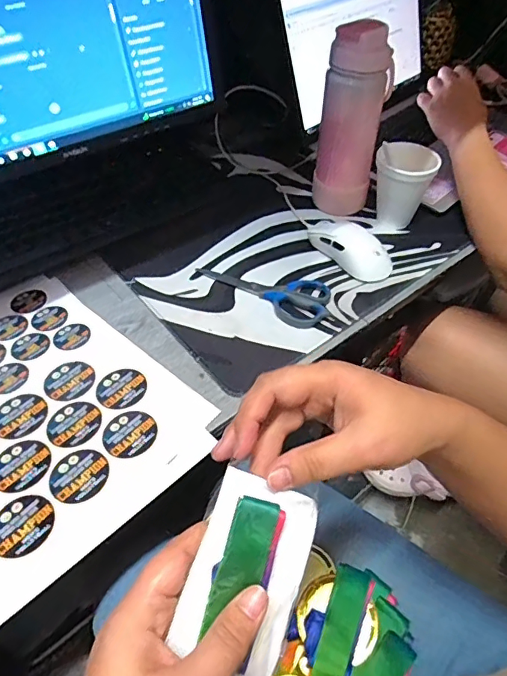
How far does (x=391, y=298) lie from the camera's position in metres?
0.558

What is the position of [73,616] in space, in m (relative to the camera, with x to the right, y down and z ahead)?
(-0.216, 0.335, 0.615)

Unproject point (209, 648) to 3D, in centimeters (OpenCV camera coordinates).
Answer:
(-2.0, 14.2, 23.2)

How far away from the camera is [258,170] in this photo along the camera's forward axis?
71.4 centimetres

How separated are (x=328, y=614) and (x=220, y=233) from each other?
443 mm

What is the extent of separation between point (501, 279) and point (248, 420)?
18.39 inches

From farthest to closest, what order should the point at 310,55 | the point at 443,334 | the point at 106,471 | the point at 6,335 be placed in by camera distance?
the point at 310,55, the point at 443,334, the point at 6,335, the point at 106,471

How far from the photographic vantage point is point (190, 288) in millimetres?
558

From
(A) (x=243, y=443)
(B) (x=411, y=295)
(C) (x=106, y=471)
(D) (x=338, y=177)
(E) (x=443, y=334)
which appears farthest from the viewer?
(E) (x=443, y=334)

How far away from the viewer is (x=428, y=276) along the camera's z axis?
1.924ft

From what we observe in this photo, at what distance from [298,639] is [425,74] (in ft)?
3.095

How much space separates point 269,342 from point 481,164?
41.4 centimetres

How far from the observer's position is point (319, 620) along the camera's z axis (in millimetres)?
412

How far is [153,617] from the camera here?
0.776 feet

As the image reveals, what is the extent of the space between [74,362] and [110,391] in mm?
55

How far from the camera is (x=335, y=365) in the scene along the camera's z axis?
0.948 feet

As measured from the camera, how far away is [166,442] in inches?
17.03

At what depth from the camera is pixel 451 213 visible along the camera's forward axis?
2.153ft

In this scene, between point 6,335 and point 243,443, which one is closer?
point 243,443

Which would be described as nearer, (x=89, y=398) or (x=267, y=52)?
(x=89, y=398)

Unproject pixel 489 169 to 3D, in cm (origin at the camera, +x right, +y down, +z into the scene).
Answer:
(32.6, -23.3, 63.1)

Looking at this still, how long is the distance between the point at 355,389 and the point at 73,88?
0.489 meters

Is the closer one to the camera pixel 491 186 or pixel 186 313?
pixel 186 313
